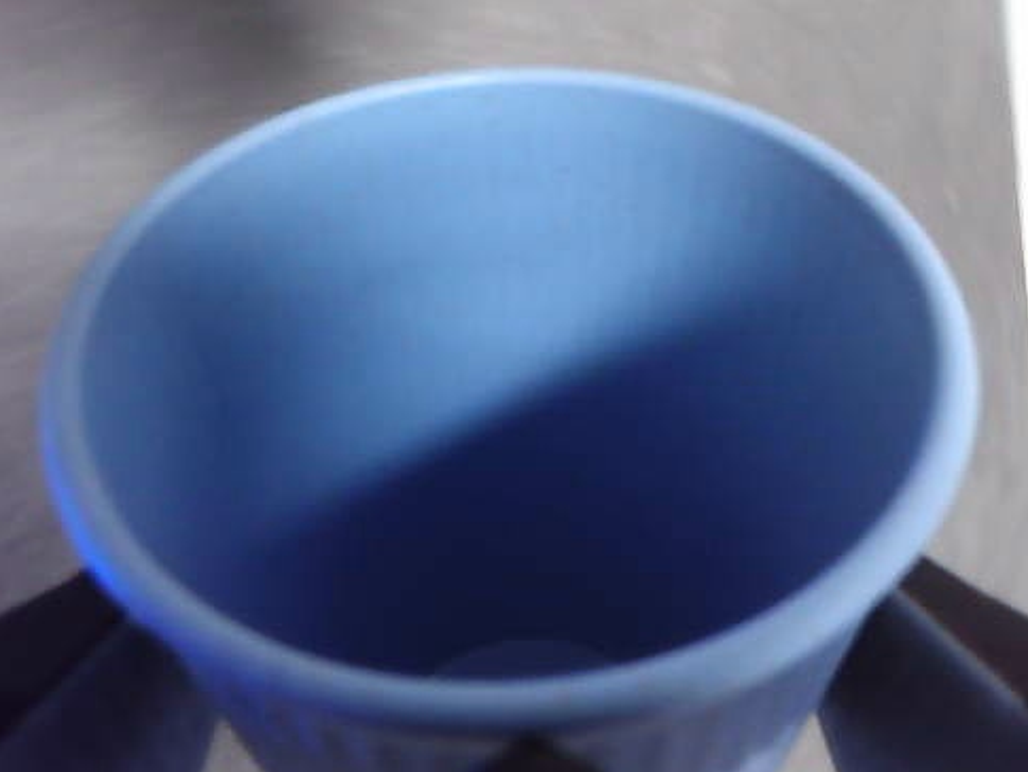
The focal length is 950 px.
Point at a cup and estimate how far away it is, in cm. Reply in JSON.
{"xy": [499, 412], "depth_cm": 13.2}
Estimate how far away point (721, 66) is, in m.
0.383
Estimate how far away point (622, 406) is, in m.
0.128
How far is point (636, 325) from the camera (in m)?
0.120
